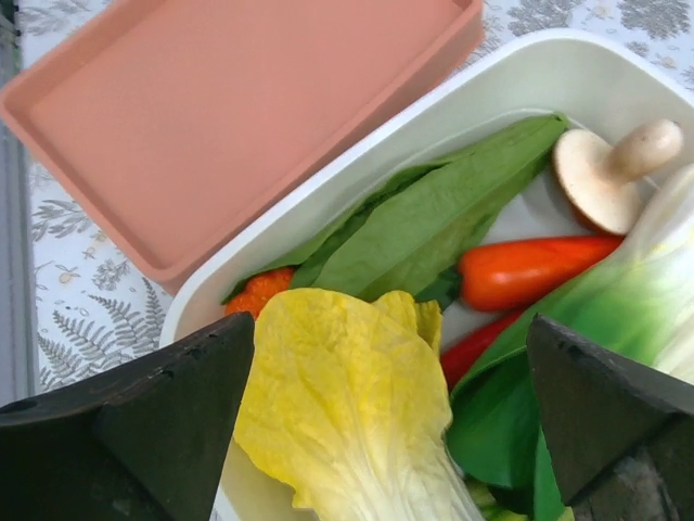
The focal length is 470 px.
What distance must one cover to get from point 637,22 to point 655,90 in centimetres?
14.4

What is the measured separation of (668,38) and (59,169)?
0.496 metres

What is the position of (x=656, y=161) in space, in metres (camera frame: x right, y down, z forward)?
(0.190, -0.061, 0.267)

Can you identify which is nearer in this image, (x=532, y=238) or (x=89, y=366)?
(x=532, y=238)

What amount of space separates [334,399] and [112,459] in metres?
0.162

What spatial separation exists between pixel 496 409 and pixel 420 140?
176mm

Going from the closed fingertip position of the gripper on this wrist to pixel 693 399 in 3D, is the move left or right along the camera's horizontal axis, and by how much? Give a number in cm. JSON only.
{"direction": "right", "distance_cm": 4.7}

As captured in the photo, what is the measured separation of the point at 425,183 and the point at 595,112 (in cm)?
14.7

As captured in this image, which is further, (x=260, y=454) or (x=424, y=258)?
(x=424, y=258)

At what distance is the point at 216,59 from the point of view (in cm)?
40.0

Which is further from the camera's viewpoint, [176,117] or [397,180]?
[176,117]

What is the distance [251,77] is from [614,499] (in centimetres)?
38.6

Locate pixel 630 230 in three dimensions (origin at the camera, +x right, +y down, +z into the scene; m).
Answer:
(0.188, -0.020, 0.290)

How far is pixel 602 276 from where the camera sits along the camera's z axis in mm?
256

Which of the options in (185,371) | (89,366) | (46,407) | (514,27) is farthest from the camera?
(514,27)

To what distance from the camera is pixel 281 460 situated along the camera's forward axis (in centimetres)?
24.2

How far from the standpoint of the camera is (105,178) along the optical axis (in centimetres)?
38.4

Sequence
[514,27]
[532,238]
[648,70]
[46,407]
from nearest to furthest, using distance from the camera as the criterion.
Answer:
[46,407] < [648,70] < [532,238] < [514,27]

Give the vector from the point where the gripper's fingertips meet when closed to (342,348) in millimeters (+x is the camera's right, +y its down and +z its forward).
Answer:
(-15, 24, 89)

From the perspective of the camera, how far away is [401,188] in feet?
0.970

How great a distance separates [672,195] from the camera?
26.5 cm

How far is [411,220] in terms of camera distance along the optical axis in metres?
0.286

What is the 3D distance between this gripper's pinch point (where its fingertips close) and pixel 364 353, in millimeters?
94

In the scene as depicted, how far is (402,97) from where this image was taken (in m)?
0.355

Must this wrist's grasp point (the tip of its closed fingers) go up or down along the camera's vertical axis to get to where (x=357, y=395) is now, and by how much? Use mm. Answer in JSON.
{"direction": "down", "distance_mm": 47}

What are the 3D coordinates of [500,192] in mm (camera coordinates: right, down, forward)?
(105, -46, 309)

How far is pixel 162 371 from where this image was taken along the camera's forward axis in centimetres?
9.8
